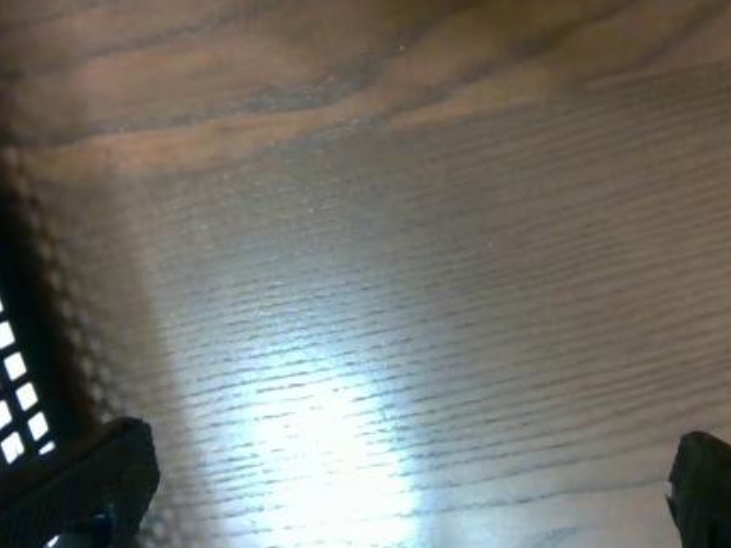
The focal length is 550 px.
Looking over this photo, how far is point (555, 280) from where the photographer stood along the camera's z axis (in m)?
0.210

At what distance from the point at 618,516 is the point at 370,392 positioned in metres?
0.121

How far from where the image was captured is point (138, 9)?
0.665 feet

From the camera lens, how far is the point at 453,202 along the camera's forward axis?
207mm

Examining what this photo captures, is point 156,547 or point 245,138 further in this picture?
point 156,547

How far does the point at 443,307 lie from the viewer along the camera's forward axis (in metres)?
0.217

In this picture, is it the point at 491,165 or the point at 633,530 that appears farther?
the point at 633,530

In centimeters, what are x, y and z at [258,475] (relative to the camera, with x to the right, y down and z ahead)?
(-4.5, 8.7, 24.1)

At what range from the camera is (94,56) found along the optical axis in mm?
208

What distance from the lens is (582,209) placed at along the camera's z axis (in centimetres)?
20.3

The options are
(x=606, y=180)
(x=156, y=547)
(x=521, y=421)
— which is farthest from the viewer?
(x=156, y=547)

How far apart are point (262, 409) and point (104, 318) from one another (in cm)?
7.4

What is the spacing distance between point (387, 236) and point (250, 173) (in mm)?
57

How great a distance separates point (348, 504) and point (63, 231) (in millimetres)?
162

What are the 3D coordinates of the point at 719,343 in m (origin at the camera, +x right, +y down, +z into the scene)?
(0.142, 0.028, 0.209)

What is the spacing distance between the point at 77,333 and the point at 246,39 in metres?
0.136

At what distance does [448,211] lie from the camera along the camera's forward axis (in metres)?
0.208

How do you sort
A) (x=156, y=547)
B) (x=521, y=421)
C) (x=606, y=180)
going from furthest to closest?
(x=156, y=547), (x=521, y=421), (x=606, y=180)

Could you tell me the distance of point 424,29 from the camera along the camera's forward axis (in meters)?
0.194

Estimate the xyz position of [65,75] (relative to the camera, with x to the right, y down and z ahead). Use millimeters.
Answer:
(-111, -74, 211)

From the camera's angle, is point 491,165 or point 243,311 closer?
point 491,165

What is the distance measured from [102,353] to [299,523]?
110mm

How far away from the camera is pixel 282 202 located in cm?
21.4
